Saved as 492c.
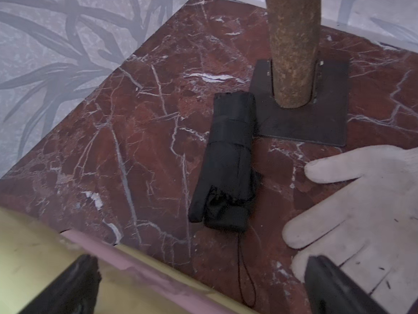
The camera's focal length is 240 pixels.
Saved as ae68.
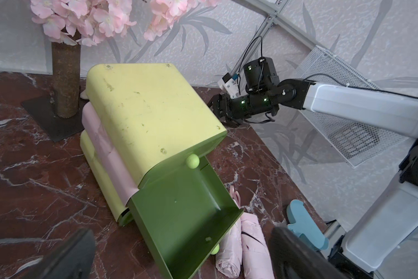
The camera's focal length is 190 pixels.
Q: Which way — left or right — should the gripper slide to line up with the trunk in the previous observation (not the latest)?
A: right
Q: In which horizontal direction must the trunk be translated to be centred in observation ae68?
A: right
